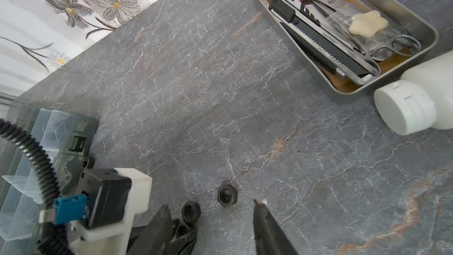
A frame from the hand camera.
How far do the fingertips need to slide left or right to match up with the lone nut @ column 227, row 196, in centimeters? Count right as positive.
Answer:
2.2
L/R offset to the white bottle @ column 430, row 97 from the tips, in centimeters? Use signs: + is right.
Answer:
15.9
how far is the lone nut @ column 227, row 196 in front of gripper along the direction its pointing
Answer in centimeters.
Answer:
9.5
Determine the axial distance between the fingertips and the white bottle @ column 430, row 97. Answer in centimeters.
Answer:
6.2
